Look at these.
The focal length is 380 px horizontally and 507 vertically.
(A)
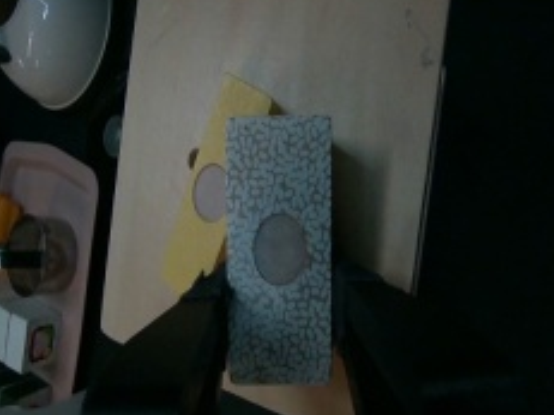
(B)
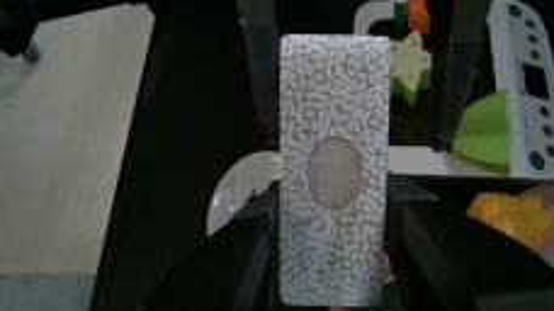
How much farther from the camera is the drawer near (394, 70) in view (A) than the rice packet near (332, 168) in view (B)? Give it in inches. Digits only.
0.9
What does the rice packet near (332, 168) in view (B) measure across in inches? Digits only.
1.3
